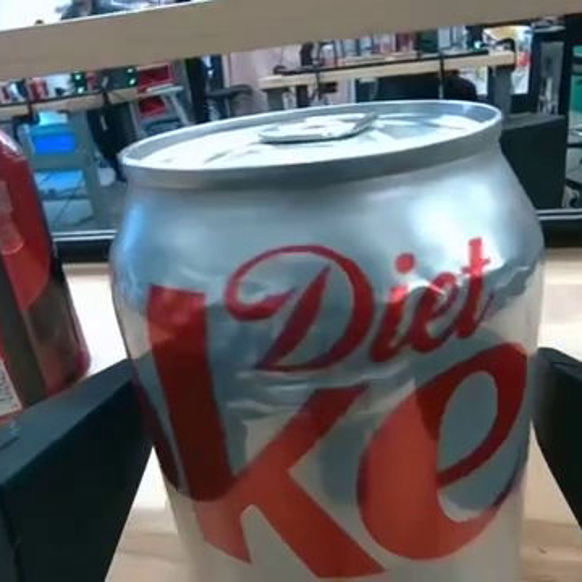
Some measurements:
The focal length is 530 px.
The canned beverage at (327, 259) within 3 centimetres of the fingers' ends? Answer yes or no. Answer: no
